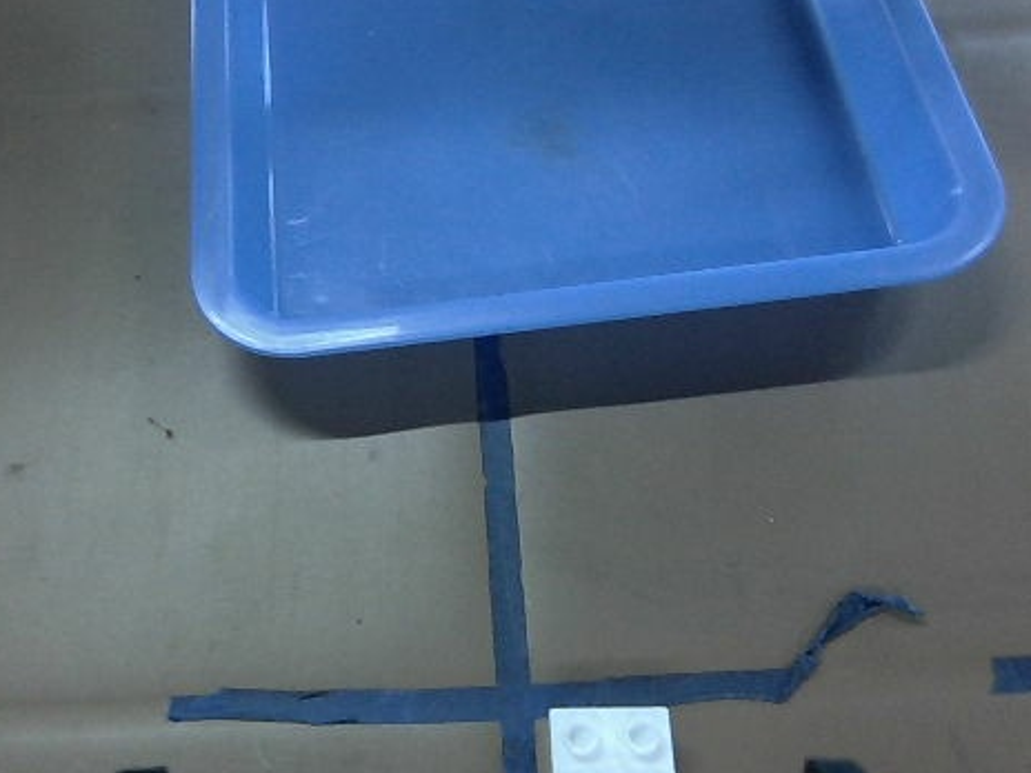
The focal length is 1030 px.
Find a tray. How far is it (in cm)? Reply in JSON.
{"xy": [496, 107], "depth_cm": 39.9}
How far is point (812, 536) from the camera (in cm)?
31.3
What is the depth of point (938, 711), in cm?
28.7
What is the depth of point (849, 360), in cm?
33.8
